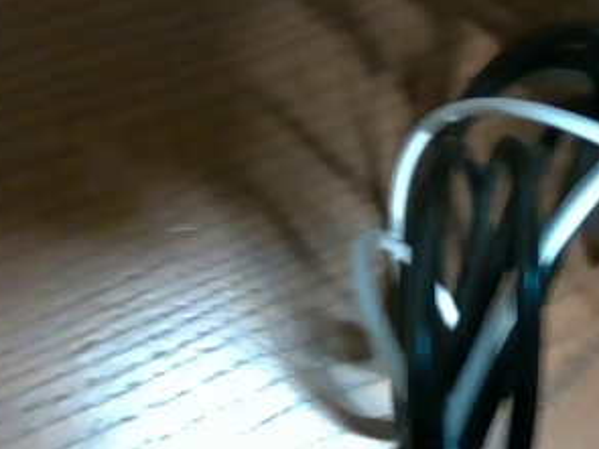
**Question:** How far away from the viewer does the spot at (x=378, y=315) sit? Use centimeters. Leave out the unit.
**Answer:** 15.7

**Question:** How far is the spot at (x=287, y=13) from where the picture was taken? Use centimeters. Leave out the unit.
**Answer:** 14.8

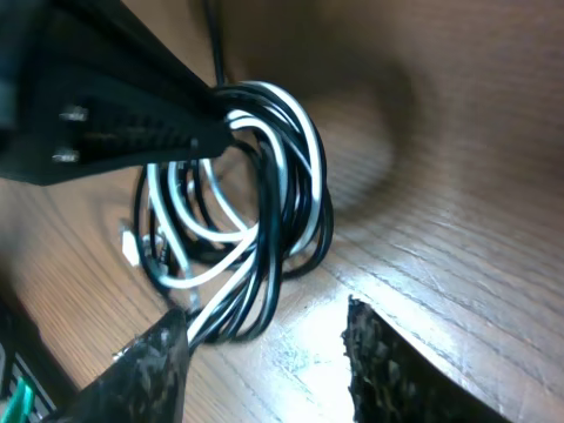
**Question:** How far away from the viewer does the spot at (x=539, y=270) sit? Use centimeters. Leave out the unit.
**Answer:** 14.2

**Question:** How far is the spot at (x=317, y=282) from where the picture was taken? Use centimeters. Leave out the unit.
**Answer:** 18.9

